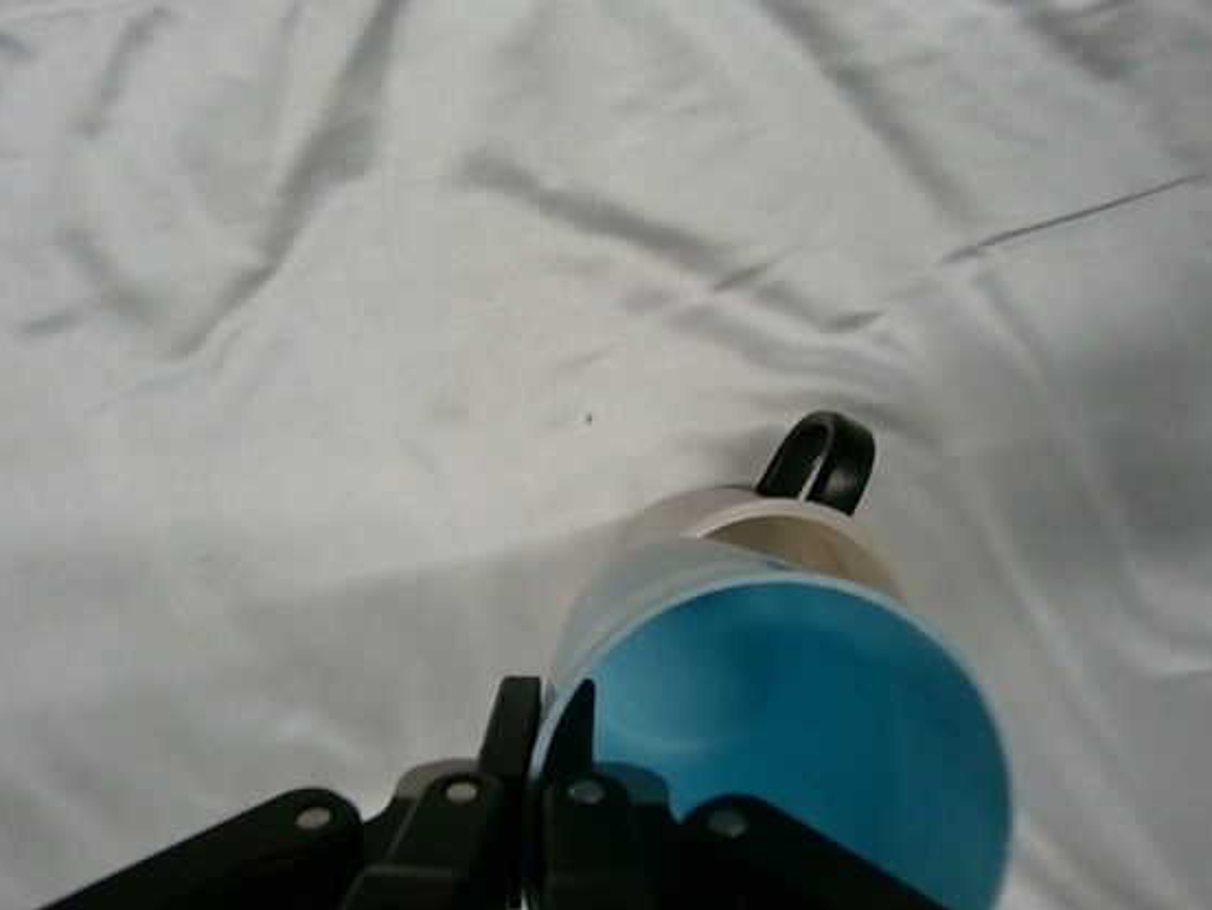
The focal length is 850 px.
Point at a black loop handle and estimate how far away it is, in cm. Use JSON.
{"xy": [827, 448], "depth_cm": 28.7}
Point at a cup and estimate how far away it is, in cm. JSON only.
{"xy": [755, 650], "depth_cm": 20.5}
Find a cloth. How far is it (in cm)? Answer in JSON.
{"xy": [336, 273], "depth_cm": 32.5}
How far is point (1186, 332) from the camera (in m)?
0.345
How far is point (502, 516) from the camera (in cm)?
33.2
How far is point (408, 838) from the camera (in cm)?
10.4
